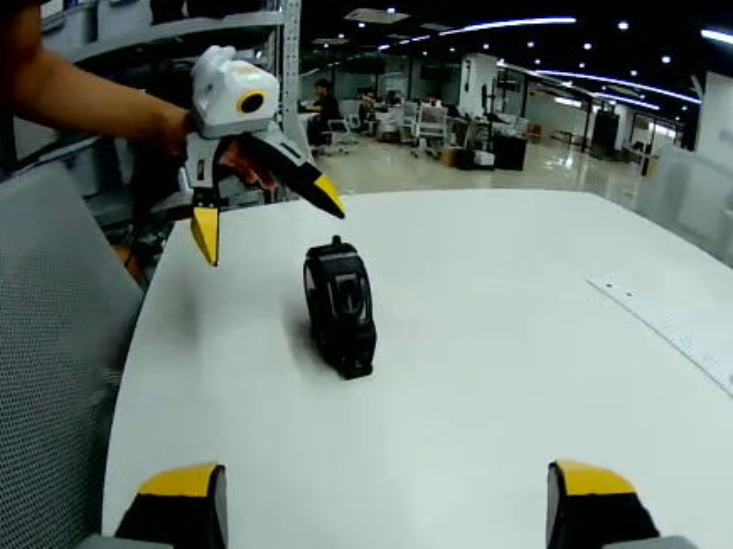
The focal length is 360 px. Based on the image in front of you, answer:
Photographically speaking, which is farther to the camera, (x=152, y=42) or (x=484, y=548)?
(x=152, y=42)

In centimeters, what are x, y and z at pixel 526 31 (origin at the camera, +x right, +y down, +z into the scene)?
(249.2, -404.6, 437.9)

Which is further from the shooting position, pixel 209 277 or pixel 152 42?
pixel 152 42

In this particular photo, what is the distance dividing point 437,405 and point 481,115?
19.359 ft

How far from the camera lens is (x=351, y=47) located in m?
5.35

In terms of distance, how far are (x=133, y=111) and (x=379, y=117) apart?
5.64 metres

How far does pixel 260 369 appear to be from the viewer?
0.941ft

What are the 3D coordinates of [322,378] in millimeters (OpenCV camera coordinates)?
(-37, 84, 282)

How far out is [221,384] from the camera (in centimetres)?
26.9

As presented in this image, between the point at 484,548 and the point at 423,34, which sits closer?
the point at 484,548

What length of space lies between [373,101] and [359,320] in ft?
19.17

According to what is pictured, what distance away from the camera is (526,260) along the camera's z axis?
490 mm

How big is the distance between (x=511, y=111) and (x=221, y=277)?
6225 millimetres

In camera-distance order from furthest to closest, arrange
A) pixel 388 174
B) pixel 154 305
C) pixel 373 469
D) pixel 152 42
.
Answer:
pixel 388 174 → pixel 152 42 → pixel 154 305 → pixel 373 469

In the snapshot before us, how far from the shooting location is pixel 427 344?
32.2 cm

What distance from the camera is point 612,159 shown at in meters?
4.82

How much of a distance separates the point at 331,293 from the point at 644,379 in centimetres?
31.8

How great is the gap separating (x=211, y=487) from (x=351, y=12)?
5.87m

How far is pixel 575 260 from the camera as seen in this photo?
1.641 feet

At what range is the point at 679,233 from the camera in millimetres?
765

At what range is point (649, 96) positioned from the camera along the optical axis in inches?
167.28

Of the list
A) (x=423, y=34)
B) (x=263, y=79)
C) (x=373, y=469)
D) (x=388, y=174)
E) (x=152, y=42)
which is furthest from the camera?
(x=423, y=34)

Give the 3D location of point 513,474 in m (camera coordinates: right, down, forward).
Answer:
(0.098, 0.134, 0.198)
